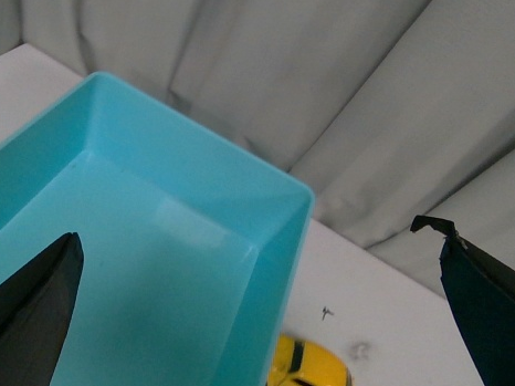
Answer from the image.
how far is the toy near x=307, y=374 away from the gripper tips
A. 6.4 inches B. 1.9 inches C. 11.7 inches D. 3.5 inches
C. 11.7 inches

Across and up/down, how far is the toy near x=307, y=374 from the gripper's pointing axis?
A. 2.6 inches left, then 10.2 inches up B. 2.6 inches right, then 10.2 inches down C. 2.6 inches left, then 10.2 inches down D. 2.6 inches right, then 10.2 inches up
B. 2.6 inches right, then 10.2 inches down

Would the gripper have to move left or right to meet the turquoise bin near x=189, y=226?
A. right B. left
B. left

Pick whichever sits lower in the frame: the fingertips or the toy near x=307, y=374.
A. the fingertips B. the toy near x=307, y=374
B. the toy near x=307, y=374

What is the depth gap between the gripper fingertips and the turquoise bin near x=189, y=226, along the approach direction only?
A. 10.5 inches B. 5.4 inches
A. 10.5 inches

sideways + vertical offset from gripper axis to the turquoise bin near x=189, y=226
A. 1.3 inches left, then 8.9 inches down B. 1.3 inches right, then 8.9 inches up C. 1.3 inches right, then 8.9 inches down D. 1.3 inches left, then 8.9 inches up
A. 1.3 inches left, then 8.9 inches down

